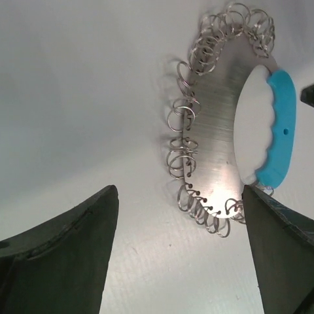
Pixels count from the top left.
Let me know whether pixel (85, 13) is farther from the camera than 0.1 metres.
yes
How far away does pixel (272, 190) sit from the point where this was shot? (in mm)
I'd estimate 267 millimetres.
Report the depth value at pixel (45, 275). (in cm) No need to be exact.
It's about 7 centimetres away.
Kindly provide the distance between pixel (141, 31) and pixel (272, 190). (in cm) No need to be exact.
That's roughly 19 centimetres.
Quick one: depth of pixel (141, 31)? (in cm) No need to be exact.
The depth is 22 centimetres.
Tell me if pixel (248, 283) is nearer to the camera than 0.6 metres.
yes
